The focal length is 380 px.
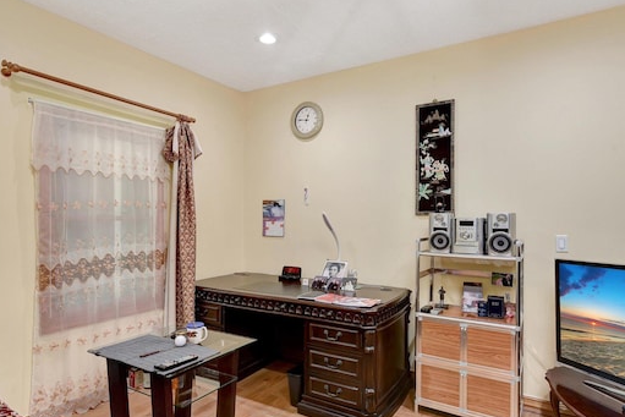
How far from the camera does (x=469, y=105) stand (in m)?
2.98

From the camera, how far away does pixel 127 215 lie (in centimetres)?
287

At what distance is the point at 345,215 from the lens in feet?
11.3

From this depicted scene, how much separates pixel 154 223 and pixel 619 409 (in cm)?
316

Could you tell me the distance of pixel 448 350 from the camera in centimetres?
258

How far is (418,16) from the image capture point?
2593 millimetres

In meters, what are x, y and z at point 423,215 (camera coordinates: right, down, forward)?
(0.89, 0.06, 3.10)

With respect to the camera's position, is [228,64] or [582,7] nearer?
[582,7]

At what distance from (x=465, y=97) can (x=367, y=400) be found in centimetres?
231

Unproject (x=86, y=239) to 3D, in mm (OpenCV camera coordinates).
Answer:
(-1564, 211, 2604)

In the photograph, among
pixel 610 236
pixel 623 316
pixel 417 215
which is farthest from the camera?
pixel 417 215

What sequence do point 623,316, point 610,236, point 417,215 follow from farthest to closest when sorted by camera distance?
point 417,215 > point 610,236 > point 623,316

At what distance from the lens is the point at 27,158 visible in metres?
2.37

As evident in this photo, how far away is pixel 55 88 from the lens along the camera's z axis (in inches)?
99.1

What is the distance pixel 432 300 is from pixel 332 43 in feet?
7.02

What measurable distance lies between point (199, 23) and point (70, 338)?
2318 mm

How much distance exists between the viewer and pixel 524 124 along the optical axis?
279cm

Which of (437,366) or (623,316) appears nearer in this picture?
(623,316)

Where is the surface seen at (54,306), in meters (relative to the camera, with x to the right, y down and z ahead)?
(-1.68, 0.64, 2.44)

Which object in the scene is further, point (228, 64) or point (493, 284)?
point (228, 64)

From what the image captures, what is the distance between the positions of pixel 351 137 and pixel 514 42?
4.54 ft

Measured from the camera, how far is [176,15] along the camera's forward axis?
2558mm

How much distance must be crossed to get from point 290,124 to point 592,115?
2401 mm
